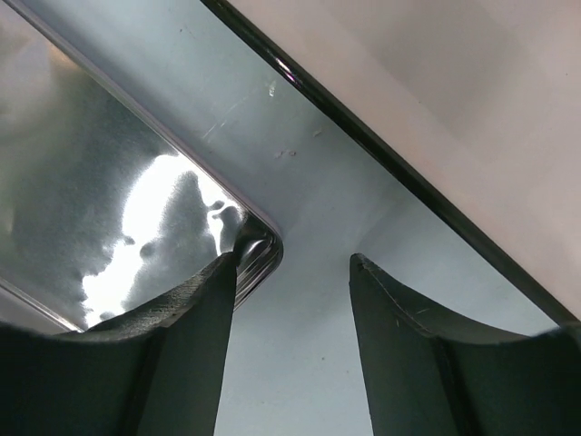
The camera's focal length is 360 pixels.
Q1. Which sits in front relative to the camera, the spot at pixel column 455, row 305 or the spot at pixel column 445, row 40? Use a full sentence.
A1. Looking at the spot at pixel column 455, row 305 and the spot at pixel column 445, row 40, what sits nearer the lens is the spot at pixel column 445, row 40.

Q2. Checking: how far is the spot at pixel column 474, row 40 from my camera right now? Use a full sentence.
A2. The spot at pixel column 474, row 40 has a depth from the camera of 117 mm.

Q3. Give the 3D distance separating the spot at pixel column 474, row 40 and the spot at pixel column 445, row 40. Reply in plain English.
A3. Straight-line distance, the spot at pixel column 474, row 40 to the spot at pixel column 445, row 40: 10 mm.

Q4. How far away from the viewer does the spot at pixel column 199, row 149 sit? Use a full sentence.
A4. The camera's distance to the spot at pixel column 199, row 149 comes out to 138 mm.

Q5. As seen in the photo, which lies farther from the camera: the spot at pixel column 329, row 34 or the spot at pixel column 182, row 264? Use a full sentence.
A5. Between the spot at pixel column 329, row 34 and the spot at pixel column 182, row 264, the one lying at greater depth is the spot at pixel column 182, row 264.

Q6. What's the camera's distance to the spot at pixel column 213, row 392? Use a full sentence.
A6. The camera's distance to the spot at pixel column 213, row 392 comes out to 111 mm.

